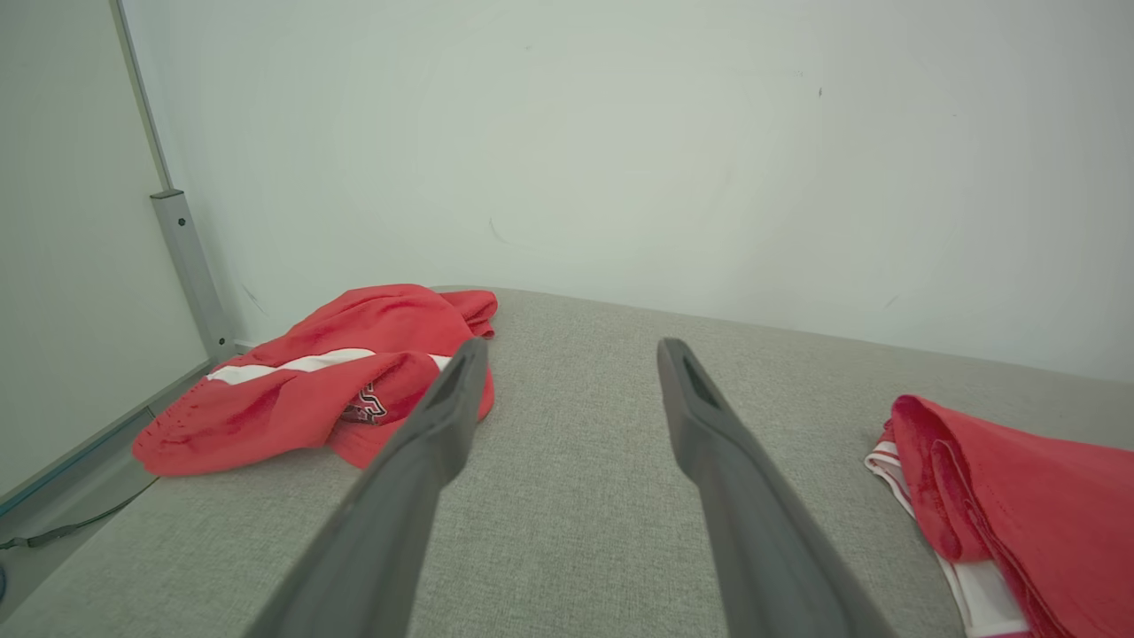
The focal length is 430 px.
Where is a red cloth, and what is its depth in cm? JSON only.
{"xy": [313, 413], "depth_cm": 23.2}
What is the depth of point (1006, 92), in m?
0.442
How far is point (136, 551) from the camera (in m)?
0.200
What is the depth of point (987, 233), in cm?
50.4
